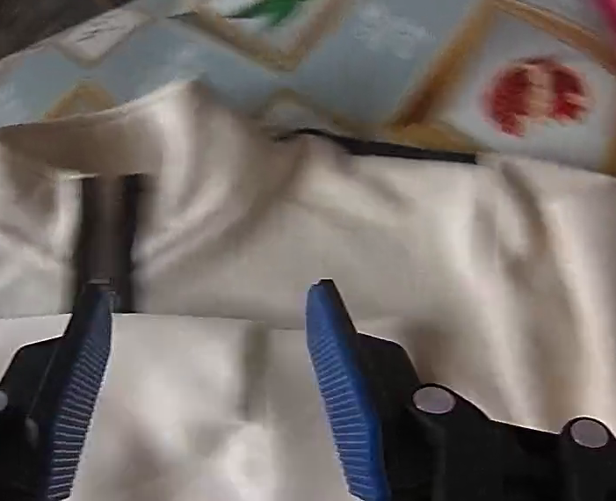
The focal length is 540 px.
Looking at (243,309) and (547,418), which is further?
(243,309)

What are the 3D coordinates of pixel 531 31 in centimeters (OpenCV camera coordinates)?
(15.1, -13.3, 30.9)

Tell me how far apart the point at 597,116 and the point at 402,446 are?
10.53 inches

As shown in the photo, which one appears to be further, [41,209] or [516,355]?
[41,209]

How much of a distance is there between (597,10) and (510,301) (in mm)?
216

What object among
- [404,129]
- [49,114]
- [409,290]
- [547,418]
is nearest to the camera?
[547,418]

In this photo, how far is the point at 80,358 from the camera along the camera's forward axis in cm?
8.9

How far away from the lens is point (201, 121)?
28.7 cm

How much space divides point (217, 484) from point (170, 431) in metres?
0.032

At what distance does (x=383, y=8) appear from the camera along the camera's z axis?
1.136ft

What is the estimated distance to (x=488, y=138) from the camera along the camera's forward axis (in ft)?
0.944

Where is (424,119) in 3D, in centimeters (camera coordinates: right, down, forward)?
(6.9, -7.4, 30.3)

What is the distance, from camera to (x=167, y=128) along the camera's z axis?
28.9 centimetres

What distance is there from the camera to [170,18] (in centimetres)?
38.5

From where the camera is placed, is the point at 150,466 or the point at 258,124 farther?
the point at 258,124

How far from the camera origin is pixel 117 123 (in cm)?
29.4

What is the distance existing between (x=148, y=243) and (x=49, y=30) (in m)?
1.201

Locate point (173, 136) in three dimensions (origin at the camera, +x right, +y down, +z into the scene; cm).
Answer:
(-7.4, -6.2, 28.6)

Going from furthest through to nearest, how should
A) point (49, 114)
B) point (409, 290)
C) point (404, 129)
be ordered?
point (49, 114)
point (404, 129)
point (409, 290)

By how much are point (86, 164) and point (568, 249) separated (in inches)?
10.52

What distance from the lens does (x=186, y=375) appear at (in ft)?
0.749

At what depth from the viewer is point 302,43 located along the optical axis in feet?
1.144

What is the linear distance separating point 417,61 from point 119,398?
25.8 centimetres
